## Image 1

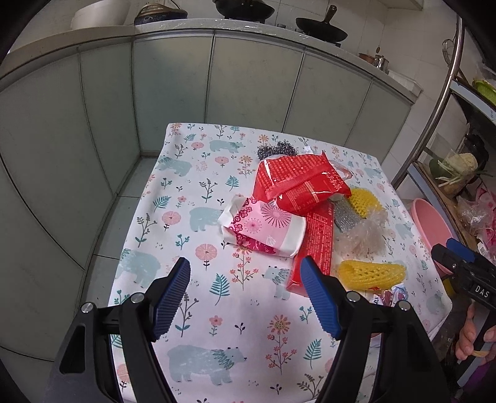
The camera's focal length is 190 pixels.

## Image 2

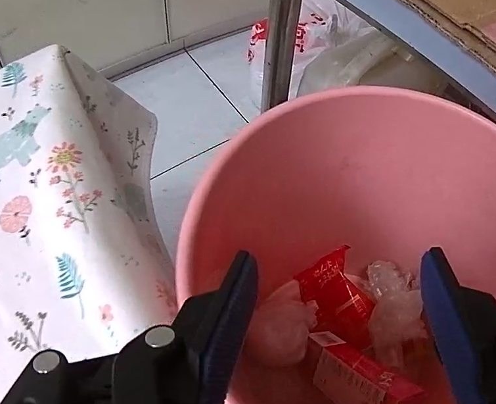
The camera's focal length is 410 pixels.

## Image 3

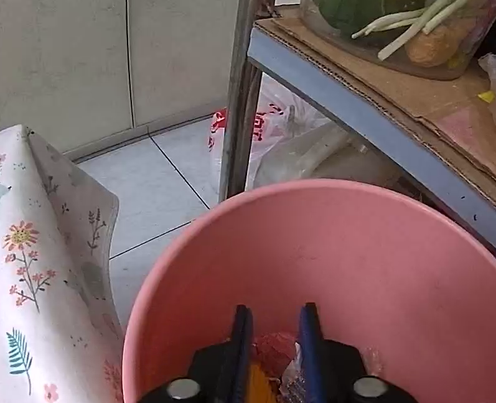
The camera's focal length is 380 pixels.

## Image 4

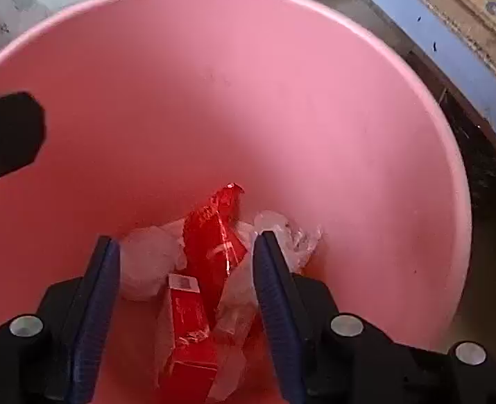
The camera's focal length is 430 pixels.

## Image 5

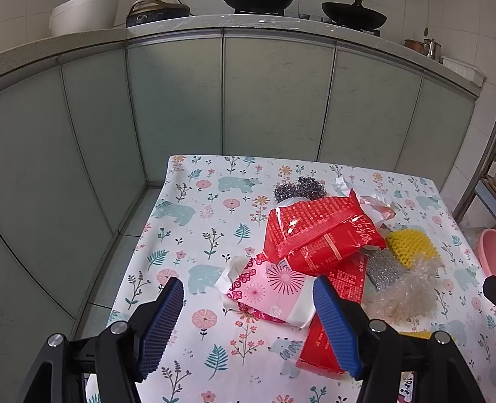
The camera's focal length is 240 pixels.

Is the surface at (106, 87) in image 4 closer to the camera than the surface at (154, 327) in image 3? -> no
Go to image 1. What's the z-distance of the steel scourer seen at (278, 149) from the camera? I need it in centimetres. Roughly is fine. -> 29 cm
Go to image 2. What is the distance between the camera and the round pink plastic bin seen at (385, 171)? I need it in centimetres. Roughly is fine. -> 28 cm
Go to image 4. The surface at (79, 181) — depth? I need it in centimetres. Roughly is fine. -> 25 cm
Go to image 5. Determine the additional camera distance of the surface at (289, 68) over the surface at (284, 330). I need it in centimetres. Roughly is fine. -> 56 cm
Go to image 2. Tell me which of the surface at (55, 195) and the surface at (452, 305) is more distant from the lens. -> the surface at (55, 195)
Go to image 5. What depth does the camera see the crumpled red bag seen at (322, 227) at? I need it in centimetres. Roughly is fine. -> 21 cm
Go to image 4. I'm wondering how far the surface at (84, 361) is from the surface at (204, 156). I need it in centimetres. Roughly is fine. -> 23 cm
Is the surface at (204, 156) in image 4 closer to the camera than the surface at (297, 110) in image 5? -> yes
